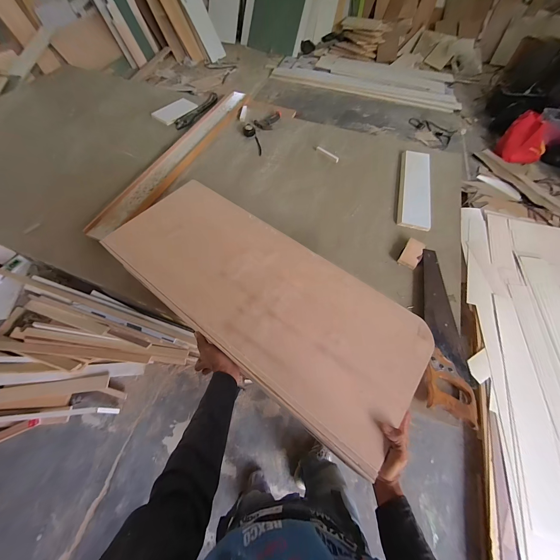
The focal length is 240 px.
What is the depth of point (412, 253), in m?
0.845
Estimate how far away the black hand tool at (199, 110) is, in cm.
129.5
